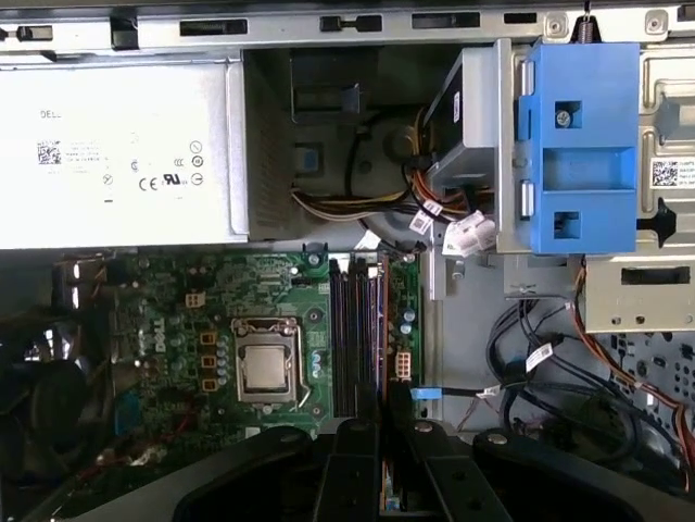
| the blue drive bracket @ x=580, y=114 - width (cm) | 4.2 |
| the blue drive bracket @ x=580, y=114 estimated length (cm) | 8.1 |
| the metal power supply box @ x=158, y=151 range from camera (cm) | 18.3 |
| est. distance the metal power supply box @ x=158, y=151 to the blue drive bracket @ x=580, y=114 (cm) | 17.4 |
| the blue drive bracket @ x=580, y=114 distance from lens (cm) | 16.8 |
